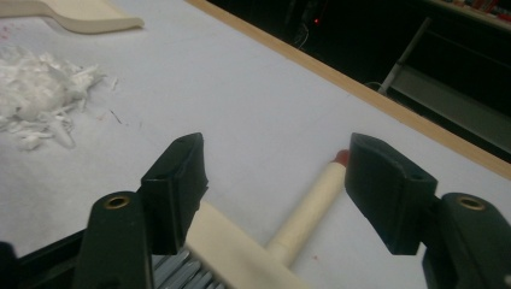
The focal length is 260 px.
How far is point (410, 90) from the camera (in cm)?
146.7
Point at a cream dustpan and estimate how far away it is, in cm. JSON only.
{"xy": [77, 19], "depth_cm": 32.8}
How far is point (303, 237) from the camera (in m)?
0.198
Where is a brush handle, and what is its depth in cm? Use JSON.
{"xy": [285, 246], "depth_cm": 18.7}
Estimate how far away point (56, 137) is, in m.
0.211
